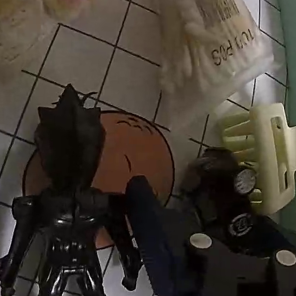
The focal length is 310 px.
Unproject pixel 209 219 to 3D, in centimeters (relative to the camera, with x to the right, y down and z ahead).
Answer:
(3.3, 3.7, 15.5)

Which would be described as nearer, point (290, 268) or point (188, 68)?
point (290, 268)

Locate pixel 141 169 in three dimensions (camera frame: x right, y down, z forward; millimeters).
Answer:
(-3, 12, 171)

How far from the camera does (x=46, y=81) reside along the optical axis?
15.4cm

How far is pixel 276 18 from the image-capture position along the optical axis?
229mm

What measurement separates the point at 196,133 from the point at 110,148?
0.055 meters

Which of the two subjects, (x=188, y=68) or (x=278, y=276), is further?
(x=188, y=68)

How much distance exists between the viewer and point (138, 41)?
17.7 centimetres

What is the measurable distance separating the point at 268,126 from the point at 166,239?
3.78 inches

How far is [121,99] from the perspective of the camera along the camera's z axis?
0.170 m

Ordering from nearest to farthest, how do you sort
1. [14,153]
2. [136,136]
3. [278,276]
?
[278,276] < [14,153] < [136,136]

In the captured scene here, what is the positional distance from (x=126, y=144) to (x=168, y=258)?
92mm

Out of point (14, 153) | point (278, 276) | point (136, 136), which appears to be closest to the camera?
point (278, 276)

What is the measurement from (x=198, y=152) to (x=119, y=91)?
0.060 m

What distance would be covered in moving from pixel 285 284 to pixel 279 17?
225mm

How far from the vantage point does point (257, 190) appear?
0.525 feet

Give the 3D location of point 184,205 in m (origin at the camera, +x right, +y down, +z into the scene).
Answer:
(0.022, 0.034, 0.178)

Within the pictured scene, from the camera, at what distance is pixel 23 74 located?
15.0 cm

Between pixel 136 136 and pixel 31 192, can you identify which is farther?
pixel 136 136

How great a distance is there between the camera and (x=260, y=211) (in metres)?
0.158

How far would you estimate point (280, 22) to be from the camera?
9.06 inches

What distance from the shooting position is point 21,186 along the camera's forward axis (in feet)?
0.480

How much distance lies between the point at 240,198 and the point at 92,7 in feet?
0.447
